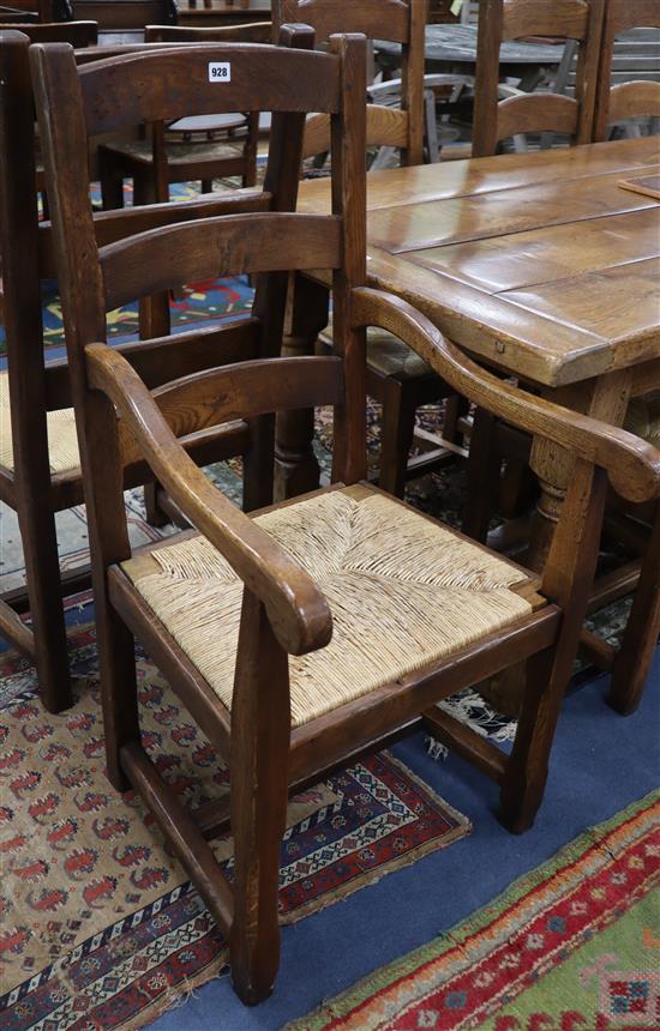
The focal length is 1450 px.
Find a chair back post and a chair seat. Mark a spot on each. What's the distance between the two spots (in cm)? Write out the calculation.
Chair back post: pixel (78, 293), depth: about 170.0 cm
Chair seat: pixel (363, 589), depth: about 183.3 cm
Gap in the image plane: about 48.9 cm
Depth gap = 183.3 - 170.0 = 13.3 cm
Total distance = sqrt(gap in the image plane^2 + depth gap^2) = sqrt(48.9^2 + 13.3^2) = 50.7 cm
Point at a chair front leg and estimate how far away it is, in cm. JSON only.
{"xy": [259, 801], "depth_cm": 162.2}
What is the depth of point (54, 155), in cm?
163.2
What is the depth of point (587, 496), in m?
1.75
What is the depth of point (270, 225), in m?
1.87
